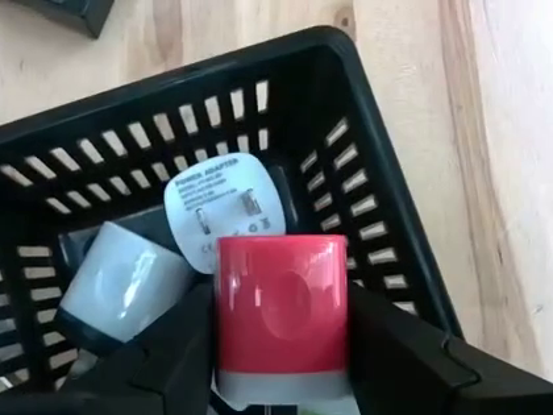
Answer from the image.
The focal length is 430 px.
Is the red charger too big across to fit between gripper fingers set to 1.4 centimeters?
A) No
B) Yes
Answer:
B
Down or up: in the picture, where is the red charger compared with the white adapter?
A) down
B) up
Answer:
A
